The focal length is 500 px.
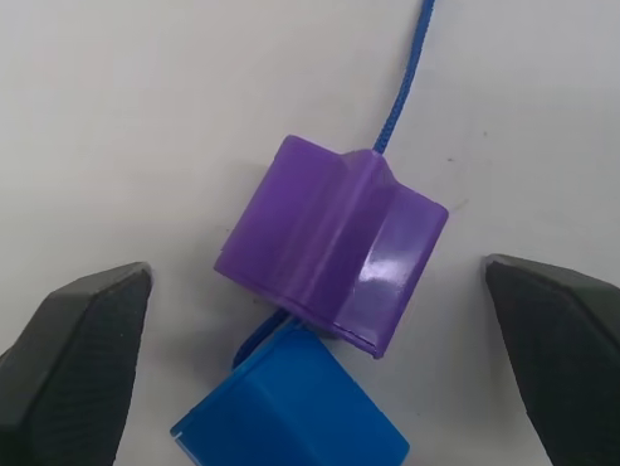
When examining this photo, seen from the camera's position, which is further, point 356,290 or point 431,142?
point 431,142

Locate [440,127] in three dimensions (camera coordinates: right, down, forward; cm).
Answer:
(2.8, -2.3, 11.0)

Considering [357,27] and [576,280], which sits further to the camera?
[357,27]

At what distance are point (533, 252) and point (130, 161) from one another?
89 mm

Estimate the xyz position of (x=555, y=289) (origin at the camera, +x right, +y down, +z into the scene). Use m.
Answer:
(0.038, 0.009, 0.079)

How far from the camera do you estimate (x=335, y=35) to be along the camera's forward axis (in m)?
0.113

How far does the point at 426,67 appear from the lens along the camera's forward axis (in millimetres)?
112

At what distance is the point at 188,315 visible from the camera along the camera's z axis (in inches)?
3.99

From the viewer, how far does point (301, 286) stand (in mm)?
78

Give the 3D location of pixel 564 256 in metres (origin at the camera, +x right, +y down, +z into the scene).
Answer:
(0.052, 0.005, 0.106)

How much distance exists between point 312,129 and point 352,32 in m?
0.025

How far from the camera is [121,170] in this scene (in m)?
0.108

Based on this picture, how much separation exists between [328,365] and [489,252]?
1.71 inches

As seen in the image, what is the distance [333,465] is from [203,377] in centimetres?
3.2

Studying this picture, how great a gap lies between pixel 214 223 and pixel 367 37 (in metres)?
0.055

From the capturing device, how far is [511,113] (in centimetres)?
11.1

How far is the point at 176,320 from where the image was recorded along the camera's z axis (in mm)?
101

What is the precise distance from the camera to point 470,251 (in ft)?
0.348

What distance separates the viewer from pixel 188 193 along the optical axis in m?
0.107

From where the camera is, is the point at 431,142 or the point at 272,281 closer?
the point at 272,281

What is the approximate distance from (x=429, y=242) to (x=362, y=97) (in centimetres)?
4.2
